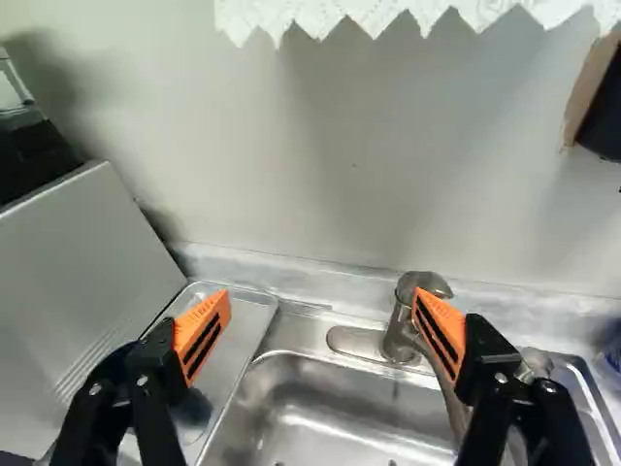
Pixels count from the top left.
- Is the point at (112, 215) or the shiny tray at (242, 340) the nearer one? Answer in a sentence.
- Weighing the point at (112, 215) against the shiny tray at (242, 340) for camera distance, the nearer is the point at (112, 215).
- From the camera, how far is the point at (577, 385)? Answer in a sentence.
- The distance between the lens and the point at (577, 385) is 35.6 centimetres.
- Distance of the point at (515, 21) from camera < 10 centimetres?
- No.
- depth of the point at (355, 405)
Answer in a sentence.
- The point at (355, 405) lies at roughly 47.3 centimetres from the camera.
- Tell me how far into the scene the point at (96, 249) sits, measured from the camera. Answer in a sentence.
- The distance between the lens and the point at (96, 249) is 35.8 centimetres.
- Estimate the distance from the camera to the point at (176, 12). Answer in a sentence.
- The camera sees the point at (176, 12) at a depth of 27.2 centimetres.
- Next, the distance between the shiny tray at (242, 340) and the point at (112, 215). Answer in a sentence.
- Measured in 3D, the distance from the shiny tray at (242, 340) to the point at (112, 215) is 31.2 centimetres.
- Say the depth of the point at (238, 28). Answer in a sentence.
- The point at (238, 28) appears at a camera distance of 10.8 centimetres.
